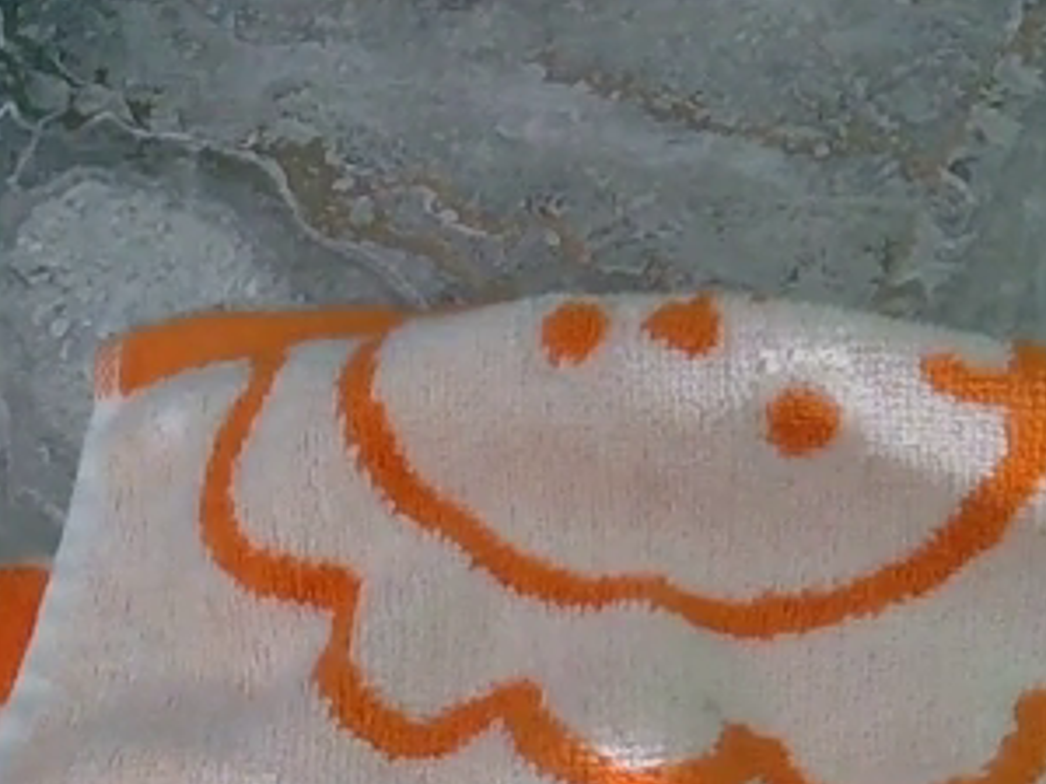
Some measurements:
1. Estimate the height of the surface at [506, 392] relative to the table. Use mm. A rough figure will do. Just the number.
30
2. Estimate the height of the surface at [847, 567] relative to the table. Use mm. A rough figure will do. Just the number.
29
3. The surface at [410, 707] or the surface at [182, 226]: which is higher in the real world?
surface at [410, 707]
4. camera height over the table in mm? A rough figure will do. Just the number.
221
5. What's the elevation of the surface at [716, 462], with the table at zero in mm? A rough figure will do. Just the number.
29
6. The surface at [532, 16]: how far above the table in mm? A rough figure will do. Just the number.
0
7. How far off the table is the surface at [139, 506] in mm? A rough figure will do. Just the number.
25
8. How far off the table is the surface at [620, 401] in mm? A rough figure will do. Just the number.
29
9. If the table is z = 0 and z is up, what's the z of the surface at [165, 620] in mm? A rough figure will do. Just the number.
30
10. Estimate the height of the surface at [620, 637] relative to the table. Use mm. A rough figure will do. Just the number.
32
